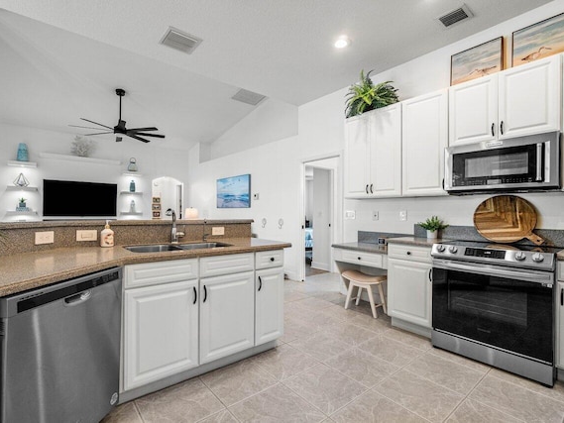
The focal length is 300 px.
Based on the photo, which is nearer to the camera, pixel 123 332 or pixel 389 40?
pixel 123 332

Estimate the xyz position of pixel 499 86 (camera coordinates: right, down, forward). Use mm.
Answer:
(1832, -1056, 2574)

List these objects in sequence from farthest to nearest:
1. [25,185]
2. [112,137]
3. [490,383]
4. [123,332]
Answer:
[112,137] > [25,185] > [490,383] > [123,332]

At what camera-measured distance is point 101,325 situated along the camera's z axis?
1565mm

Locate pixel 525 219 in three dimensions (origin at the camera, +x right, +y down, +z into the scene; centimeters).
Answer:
(214, 7, 268)

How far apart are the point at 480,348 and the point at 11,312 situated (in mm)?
2973

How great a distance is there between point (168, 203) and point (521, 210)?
727 centimetres

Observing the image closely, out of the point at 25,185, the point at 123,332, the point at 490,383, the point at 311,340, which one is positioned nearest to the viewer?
the point at 123,332

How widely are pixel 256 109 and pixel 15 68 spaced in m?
3.96

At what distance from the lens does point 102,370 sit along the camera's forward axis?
1.58 meters

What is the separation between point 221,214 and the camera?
23.2 ft

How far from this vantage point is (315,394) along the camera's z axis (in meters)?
1.96

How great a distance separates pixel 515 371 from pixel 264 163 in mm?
4695

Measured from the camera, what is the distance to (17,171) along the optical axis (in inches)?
224

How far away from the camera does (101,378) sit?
5.18ft

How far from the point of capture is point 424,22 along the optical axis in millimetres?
2876

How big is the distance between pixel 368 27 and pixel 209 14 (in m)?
1.52

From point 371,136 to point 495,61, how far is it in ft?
4.22

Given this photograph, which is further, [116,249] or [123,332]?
[116,249]

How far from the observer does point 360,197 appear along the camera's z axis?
368cm

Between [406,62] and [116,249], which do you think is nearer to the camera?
[116,249]

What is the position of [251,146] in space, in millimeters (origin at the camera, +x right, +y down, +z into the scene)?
(-667, -1401, 6401)

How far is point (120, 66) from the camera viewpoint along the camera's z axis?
4.44 m
